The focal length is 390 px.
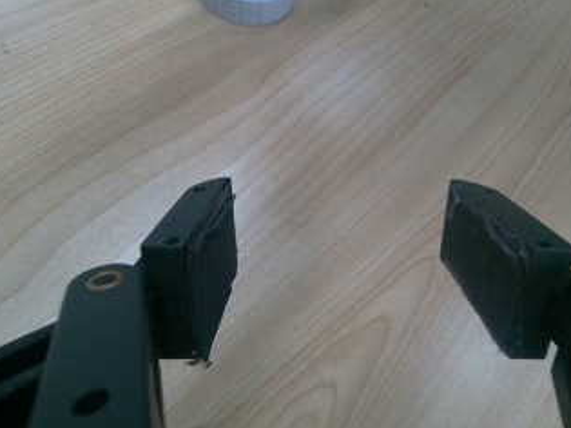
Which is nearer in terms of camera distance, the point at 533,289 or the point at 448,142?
the point at 533,289

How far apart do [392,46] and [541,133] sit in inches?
4.22

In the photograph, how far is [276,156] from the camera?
0.636ft

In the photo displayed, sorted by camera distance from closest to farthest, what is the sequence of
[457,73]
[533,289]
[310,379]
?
[533,289]
[310,379]
[457,73]

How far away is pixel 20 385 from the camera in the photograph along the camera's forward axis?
0.07m

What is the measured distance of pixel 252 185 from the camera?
0.19m

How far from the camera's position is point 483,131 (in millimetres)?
224

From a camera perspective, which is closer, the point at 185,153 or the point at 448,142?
the point at 185,153

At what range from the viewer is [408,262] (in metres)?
0.18

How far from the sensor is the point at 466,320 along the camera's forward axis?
17.8 cm

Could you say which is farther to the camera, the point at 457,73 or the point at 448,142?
the point at 457,73

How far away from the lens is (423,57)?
0.782 feet

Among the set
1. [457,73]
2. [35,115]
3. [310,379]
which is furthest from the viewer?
[457,73]

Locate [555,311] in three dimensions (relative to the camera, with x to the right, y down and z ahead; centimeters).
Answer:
(5.4, 1.9, 7.4)

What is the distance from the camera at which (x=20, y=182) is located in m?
0.17

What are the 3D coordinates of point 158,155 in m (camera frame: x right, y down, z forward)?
(-0.057, -0.027, 0.184)

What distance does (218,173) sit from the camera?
0.609ft

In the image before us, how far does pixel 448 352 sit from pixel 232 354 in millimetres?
95

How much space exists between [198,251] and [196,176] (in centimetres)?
10.6

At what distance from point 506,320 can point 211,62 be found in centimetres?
18.5

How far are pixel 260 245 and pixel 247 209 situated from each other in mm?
18

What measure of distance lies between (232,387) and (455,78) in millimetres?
213

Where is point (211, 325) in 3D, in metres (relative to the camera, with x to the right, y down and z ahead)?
(-0.017, 0.025, 0.090)
